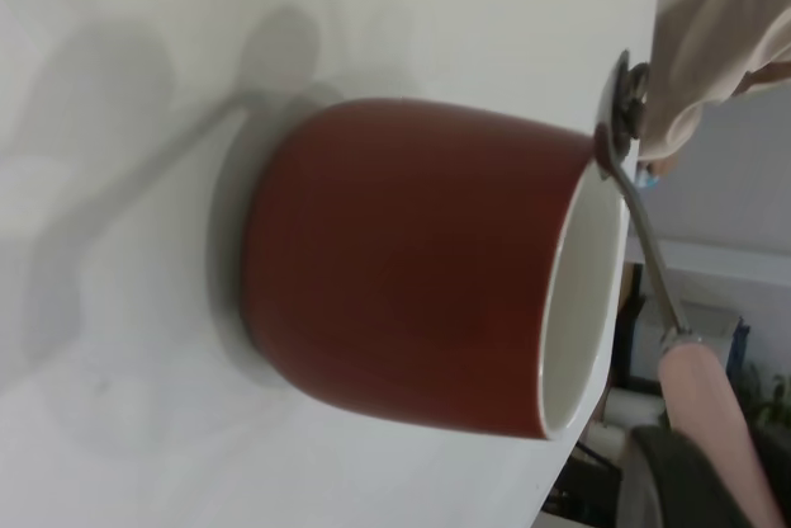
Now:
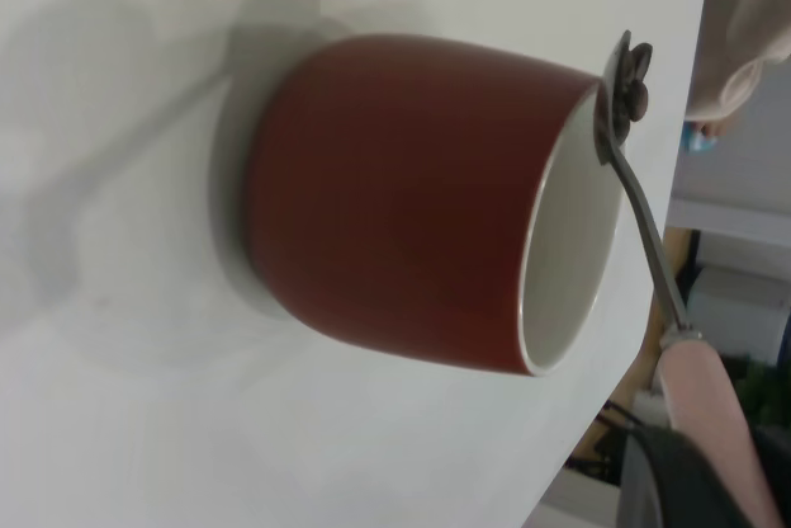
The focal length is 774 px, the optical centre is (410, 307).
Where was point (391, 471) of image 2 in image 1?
out of view
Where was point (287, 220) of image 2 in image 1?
[290, 288]
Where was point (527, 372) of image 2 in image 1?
[543, 436]
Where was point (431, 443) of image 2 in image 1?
[417, 499]
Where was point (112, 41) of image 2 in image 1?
[113, 113]
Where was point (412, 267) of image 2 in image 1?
[425, 334]
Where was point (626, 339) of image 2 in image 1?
[592, 378]
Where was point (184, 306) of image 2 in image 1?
[181, 380]
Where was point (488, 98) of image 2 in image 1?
[496, 163]
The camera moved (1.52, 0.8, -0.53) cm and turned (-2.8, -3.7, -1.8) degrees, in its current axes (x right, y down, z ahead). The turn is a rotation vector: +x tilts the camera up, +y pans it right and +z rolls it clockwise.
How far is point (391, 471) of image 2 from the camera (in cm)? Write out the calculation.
Same point in image 1: out of view, so can't triangulate
Depth by eye ≈ 36.1 cm
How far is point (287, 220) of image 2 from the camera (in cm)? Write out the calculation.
Same point in image 1: (290, 288)
Lens distortion: small
Without the rotation = (290, 288) rotated by (2.8, 3.7, 1.8) degrees = (342, 247)
Parallax in x = 342 - 287 = 55 px
Pixels from centre = 342 - 410 = -68 px
Depth = (focal length × move right - pixels from centre × move ahead) / parallax = (774 × 1.52 - (-68) × (-0.53)) / 55 = (1176.48 - 36.04) / 55 = 1140.44 / 55 = 20.7 cm
